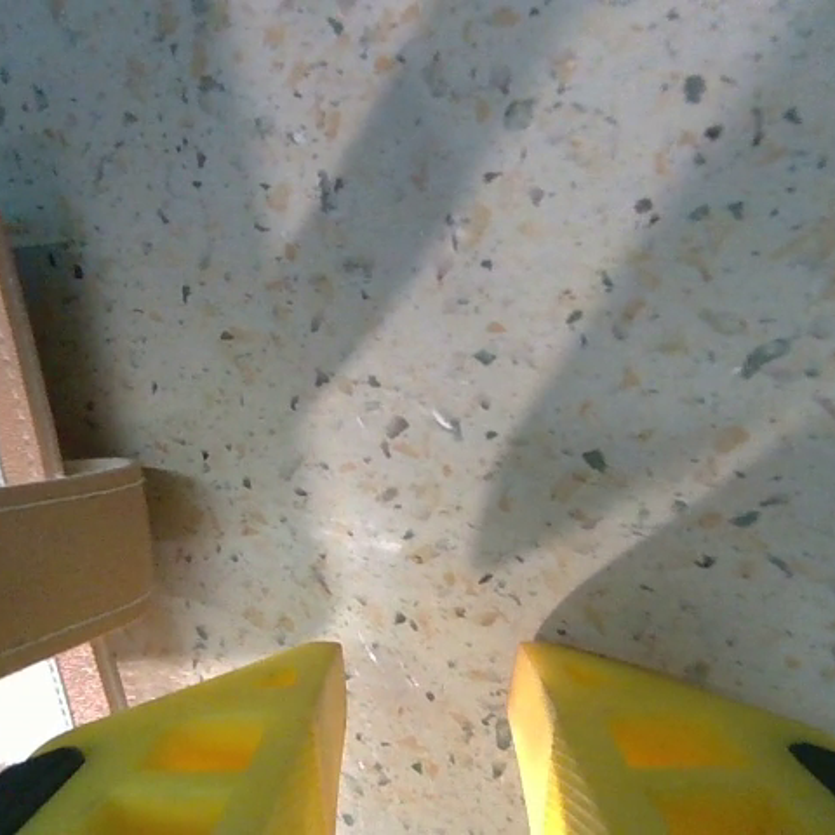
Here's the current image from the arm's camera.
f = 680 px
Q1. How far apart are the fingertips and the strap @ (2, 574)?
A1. 5.7 centimetres

